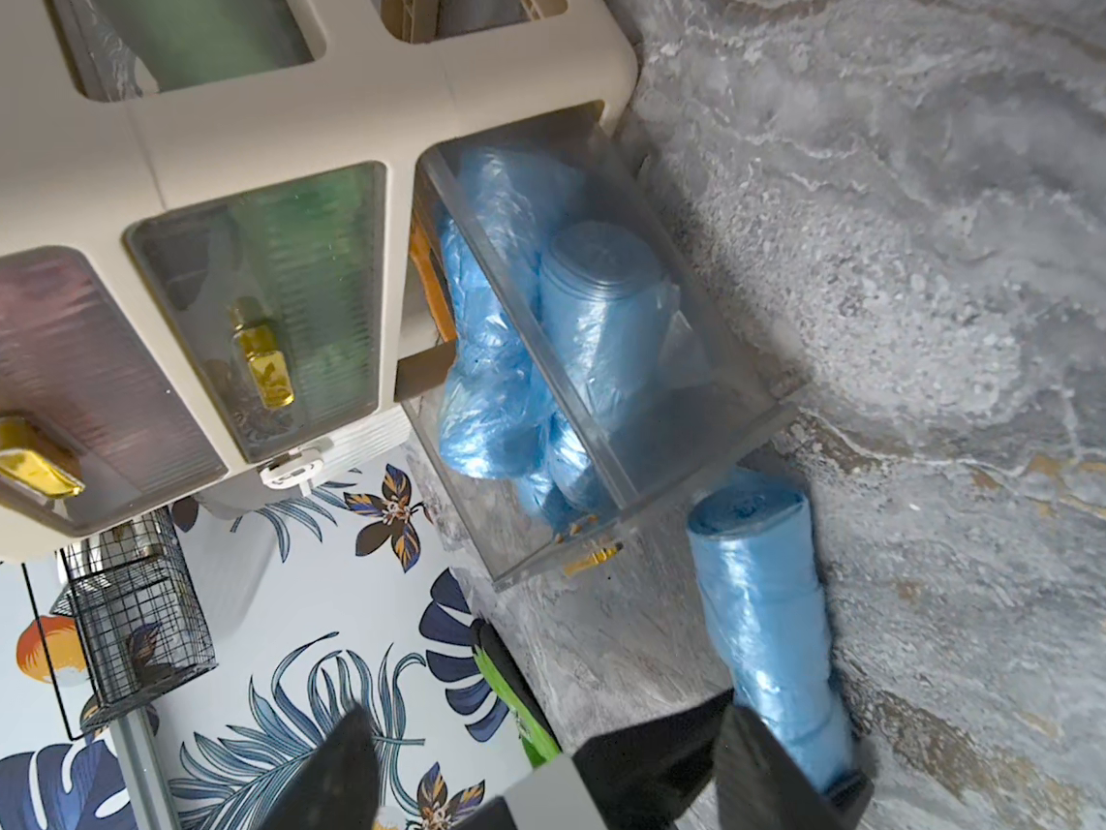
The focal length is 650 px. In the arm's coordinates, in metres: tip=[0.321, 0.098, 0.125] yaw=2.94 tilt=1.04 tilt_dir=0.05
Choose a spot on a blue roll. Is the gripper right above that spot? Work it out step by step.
Blue roll: at (751, 524)
Where the gripper would land: (1026, 438)
Offset right in the picture ≈ -0.047 m
Offset up in the picture ≈ -0.063 m
Picture right, in the arm's axes = (cos(yaw), sin(yaw)) = (cos(2.94), sin(2.94)) = (-0.980, 0.200)
Picture up, in the arm's axes = (-sin(yaw), cos(yaw)) = (-0.200, -0.980)
Move = offset right · picture right + offset up · picture up = -0.047 · (-0.980, 0.200) + (-0.063) · (-0.200, -0.980) = (0.059, 0.052) m
New position = tip + move = (0.321, 0.098) + (0.059, 0.052) = (0.380, 0.150) m
Distance to move = √(0.059² + 0.052²) = 0.079 m
Lined up (within 0.02 m)? 0.079 ≥ 0.02, so no
